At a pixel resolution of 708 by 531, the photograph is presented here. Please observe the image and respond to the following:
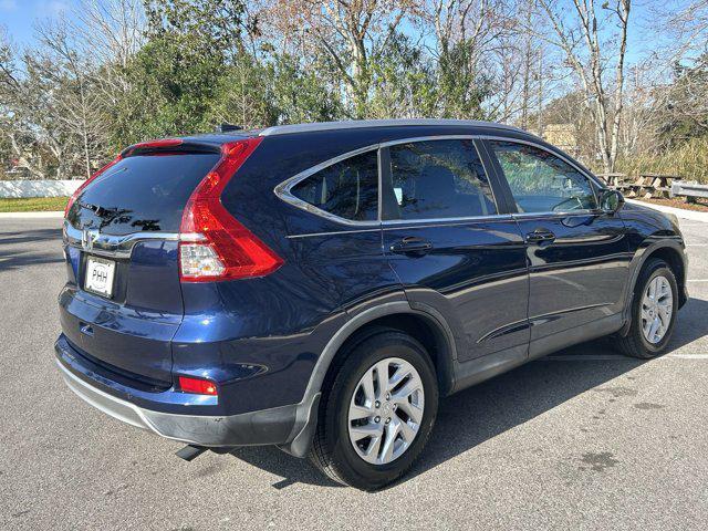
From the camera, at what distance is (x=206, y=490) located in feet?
9.64

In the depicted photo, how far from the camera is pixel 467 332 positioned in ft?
10.6

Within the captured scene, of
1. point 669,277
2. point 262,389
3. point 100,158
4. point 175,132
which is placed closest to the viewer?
point 262,389

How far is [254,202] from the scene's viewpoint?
8.21 ft

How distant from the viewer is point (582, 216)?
400cm

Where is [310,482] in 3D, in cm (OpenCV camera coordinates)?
(-23, 114, 301)

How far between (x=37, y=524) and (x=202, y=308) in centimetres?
135

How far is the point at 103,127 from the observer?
3641 centimetres

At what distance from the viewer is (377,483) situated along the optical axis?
291cm

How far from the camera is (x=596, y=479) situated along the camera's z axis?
296 centimetres

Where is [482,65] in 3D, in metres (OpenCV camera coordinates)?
(5.64, -8.73, 25.12)

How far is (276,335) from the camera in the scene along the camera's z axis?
246 centimetres

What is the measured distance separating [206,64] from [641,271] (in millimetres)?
19162

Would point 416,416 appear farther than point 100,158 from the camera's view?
No

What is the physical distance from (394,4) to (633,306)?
56.6 ft

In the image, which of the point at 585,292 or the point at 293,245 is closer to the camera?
the point at 293,245

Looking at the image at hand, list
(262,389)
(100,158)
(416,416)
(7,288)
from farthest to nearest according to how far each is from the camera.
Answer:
(100,158), (7,288), (416,416), (262,389)

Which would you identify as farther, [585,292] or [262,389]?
[585,292]

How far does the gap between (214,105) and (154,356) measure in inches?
702

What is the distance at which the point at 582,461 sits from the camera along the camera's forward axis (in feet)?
10.3

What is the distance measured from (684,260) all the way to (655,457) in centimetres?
233

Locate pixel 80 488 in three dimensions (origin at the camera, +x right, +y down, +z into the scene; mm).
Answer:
(-1410, 1148, 2959)

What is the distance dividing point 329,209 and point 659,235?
10.4 feet
